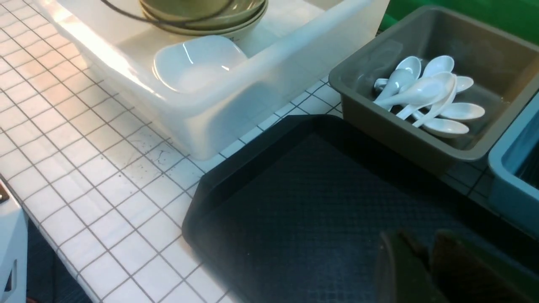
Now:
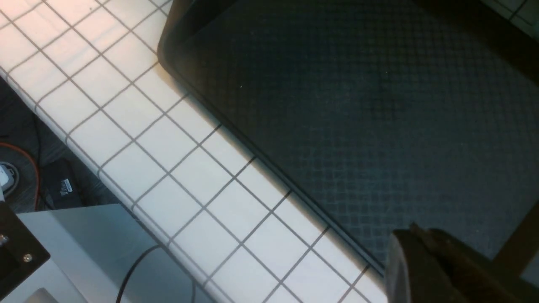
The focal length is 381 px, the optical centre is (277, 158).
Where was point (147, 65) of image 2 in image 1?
[172, 238]
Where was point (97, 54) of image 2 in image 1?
[133, 229]
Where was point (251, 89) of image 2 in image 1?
[256, 257]
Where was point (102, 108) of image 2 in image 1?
[132, 276]
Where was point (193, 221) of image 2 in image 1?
out of view
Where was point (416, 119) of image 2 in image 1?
hidden
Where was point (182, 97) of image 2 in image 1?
[198, 265]
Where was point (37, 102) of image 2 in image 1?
[79, 271]
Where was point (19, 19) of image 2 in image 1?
[73, 202]
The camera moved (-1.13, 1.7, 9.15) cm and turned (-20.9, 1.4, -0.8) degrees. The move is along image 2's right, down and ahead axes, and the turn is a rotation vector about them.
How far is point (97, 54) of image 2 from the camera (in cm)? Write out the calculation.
Match in image 1: (133, 229)
Lens distortion: small
Without the rotation = (133, 229) rotated by (20.9, -1.4, 0.8) degrees = (122, 86)
Disparity in y = 86 - 54 = 32 px
Pixels from centre = 86 - 158 = -72 px
Depth = (focal length × move down - pixels from centre × move ahead) / disparity = (381 × 1.7 - (-72) × 9.15) / 32 = (647.7 - (-658.8)) / 32 = 1306.5 / 32 = 40.8 cm
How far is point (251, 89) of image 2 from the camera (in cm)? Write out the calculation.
Match in image 1: (256, 257)
Lens distortion: small
Without the rotation = (256, 257) rotated by (20.9, -1.4, 0.8) degrees = (247, 115)
Disparity in y = 115 - 89 = 26 px
Pixels from centre = 115 - 158 = -43 px
Depth = (focal length × move down - pixels from centre × move ahead) / disparity = (381 × 1.7 - (-43) × 9.15) / 26 = (647.7 - (-393.45)) / 26 = 1041.15 / 26 = 40.0 cm
